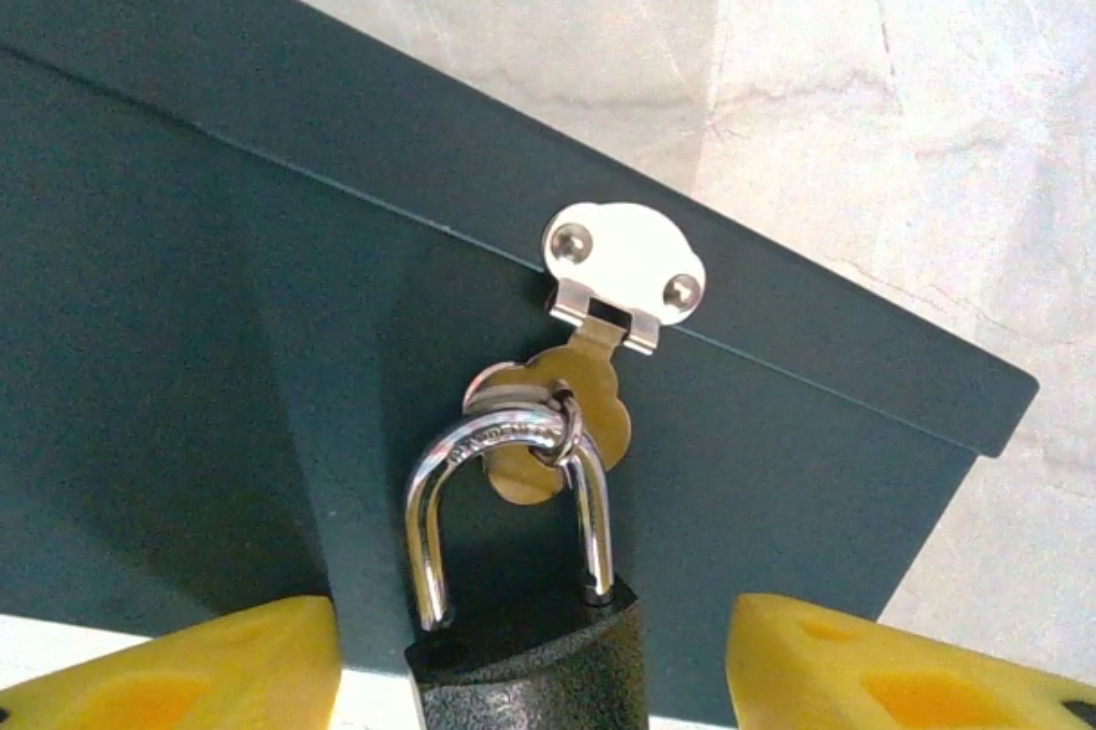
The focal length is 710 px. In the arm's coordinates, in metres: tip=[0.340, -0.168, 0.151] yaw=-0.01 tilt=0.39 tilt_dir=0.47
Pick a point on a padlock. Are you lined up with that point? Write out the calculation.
Padlock: pixel (534, 696)
Going straight down, the gripper lands at: (532, 632)
Error right in the image ≈ -0.003 m
Error up in the image ≈ -0.002 m
Image right, in the arm's axes = (cos(yaw), sin(yaw)) = (cos(-0.01), sin(-0.01)) = (1.000, -0.010)
Image up, in the arm's axes = (-sin(yaw), cos(yaw)) = (0.010, 1.000)
Move = error right * image right + error up * image up = -0.003 * (1.000, -0.010) + (-0.002) * (0.010, 1.000) = (-0.003, -0.002) m
Target = tip + move = (0.340, -0.168) + (-0.003, -0.002) = (0.337, -0.170) m
Distance to move = sqrt((-0.003)^2 + (-0.002)^2) = 0.004 m
Lined up (within 0.02 m)? 0.004 < 0.02, so yes
